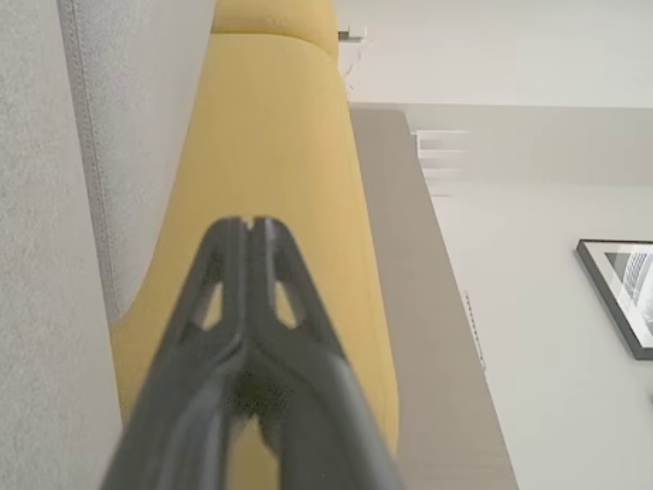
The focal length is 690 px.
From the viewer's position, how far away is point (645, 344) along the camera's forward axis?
68.17 inches

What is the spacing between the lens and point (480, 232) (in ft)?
6.78

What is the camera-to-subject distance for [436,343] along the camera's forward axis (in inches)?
53.23

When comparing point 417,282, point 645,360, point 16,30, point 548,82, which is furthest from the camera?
point 548,82

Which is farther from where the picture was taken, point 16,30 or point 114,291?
point 114,291

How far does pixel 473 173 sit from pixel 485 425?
1170 millimetres

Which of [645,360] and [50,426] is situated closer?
[50,426]

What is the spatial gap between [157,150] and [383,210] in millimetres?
939

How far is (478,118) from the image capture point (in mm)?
2126

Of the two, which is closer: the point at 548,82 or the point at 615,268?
the point at 615,268

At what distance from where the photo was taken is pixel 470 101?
2117mm

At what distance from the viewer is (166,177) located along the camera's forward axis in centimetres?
88.5

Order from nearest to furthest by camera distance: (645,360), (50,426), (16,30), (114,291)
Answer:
(16,30) < (50,426) < (114,291) < (645,360)

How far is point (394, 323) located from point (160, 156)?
699 millimetres

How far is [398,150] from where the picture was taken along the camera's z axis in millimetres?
1895

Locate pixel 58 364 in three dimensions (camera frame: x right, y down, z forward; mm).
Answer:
(-147, 66, 374)

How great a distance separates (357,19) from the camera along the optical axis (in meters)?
2.62

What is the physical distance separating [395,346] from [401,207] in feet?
1.50

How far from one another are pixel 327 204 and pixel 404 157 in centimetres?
79.3

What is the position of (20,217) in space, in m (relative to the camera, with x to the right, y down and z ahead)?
(-0.143, -0.012, 0.310)

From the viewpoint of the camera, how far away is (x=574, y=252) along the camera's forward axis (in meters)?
2.03

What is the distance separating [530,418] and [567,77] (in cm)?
120.0

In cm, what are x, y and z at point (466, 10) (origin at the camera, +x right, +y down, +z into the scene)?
(54.9, -92.5, 273.4)
